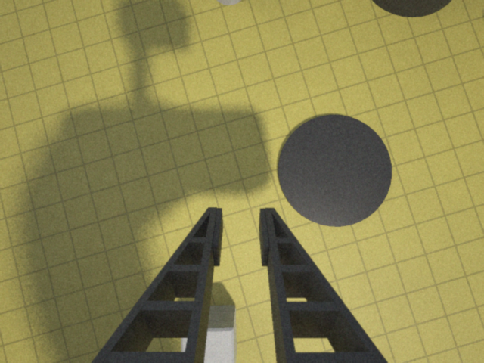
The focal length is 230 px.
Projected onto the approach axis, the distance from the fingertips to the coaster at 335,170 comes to 90 mm.
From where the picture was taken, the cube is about 155 mm away.
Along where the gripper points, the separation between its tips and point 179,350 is 7 mm.
